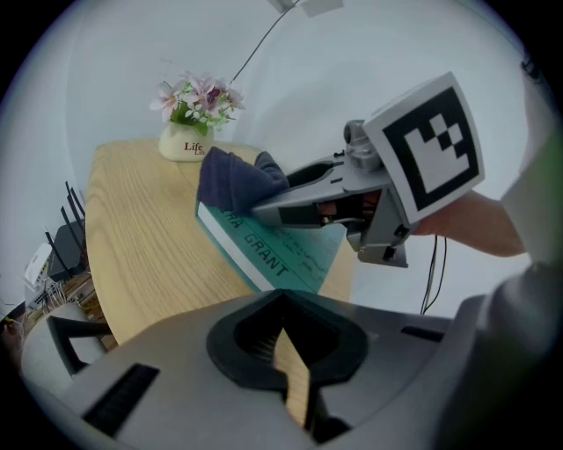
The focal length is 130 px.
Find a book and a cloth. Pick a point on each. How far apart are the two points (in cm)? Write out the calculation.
Book: pixel (273, 251), depth ≈ 13.5 cm
Cloth: pixel (230, 180), depth ≈ 12.5 cm
Offset across the image ≈ 8.4 cm
Depth offset = 13.5 − 12.5 = 1.0 cm
Total distance = √(offset across the image² + depth offset²) = √(8.4² + 1.0²) = 8.5 cm
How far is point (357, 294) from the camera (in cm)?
52.7
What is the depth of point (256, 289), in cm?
13.1
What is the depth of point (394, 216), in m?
0.094
